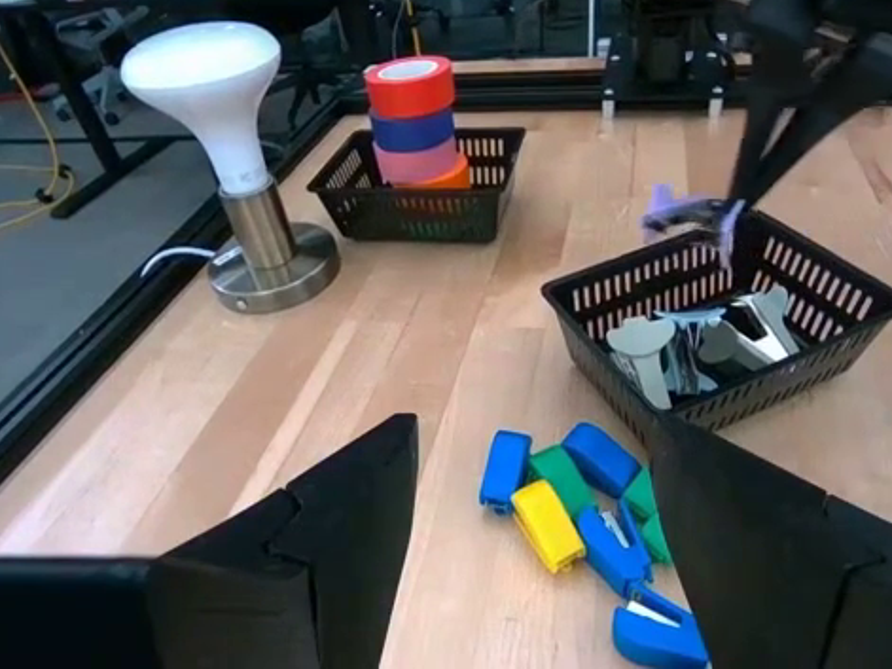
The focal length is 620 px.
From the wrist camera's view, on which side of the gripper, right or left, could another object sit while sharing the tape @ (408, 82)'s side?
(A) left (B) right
(A)

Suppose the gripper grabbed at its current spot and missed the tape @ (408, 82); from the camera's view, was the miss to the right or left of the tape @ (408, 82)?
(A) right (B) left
(A)

